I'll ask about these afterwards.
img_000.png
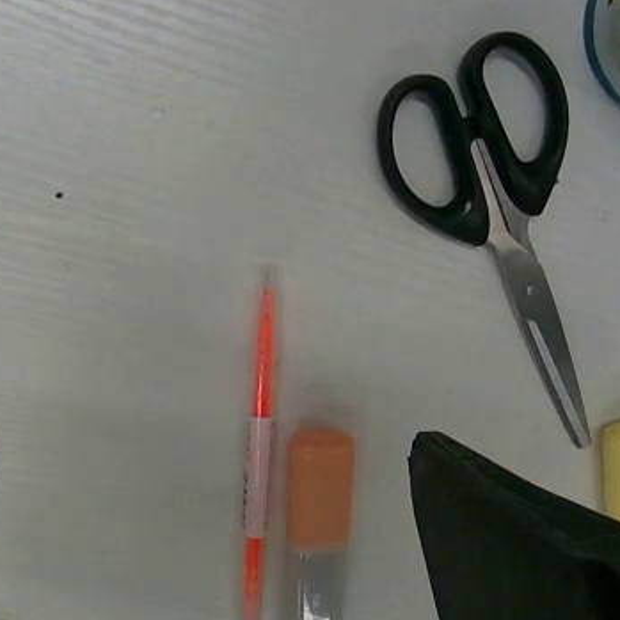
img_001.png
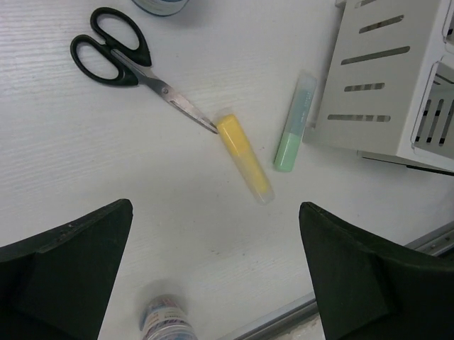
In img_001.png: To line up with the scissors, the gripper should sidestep left.
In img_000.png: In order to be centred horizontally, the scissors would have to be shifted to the left.
